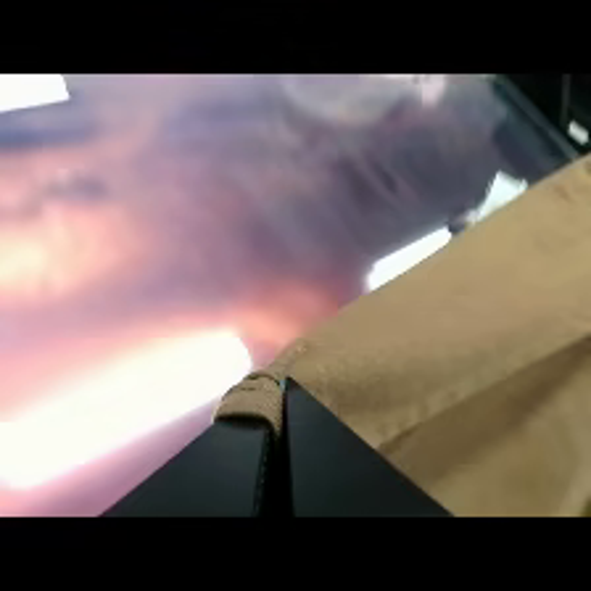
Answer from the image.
Q1. what depth is point x=460, y=114 at
Use m. No need to be exact.
A1. I'd say 1.02 meters.

Q2. Where along the depth axis is point x=354, y=257, counting from the camera, in m? No need to be exact.
A2. It's about 0.79 meters away.

Q3. whats closer to the camera point x=346, y=275 or point x=217, y=373
A3. Pretty sure it's point x=217, y=373.

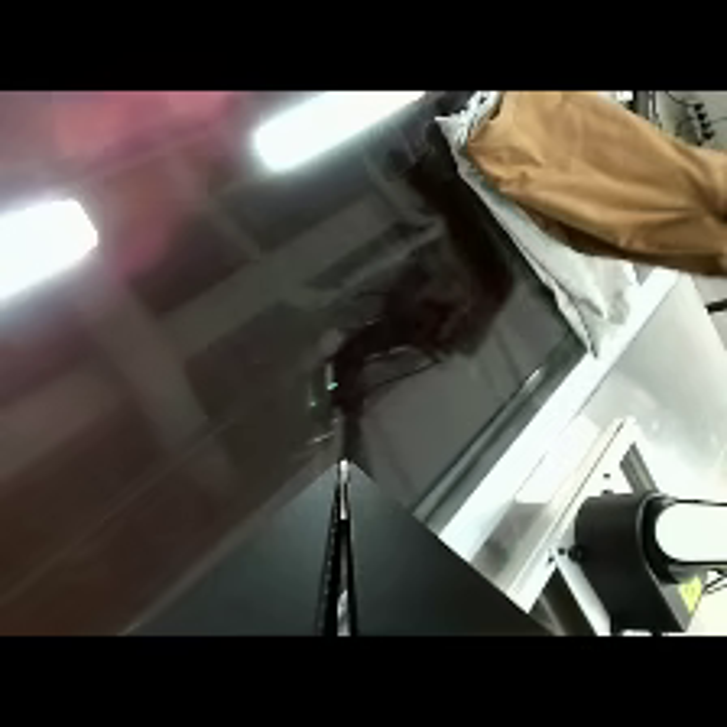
Q4. what depth is point x=718, y=491 at
Use m. No need to be exact.
A4. I'd say 1.07 meters.

Q5. Where along the depth axis is point x=569, y=365, counting from the camera, in m? No need to be exact.
A5. It's about 0.91 meters away.

Q6. whats closer to the camera point x=400, y=160 or point x=170, y=358
A6. Pretty sure it's point x=170, y=358.

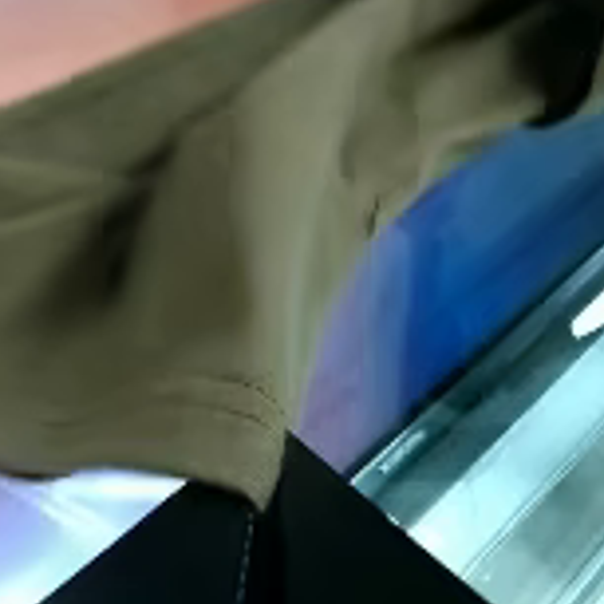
Q7. what depth is point x=586, y=503 at
Use m. No need to be exact.
A7. I'd say 0.47 meters.

Q8. Where along the depth axis is point x=471, y=163, counting from the camera, in m? No need to be exact.
A8. It's about 0.44 meters away.

Q9. whats closer to the camera point x=578, y=475 or point x=17, y=534
A9. Pretty sure it's point x=17, y=534.

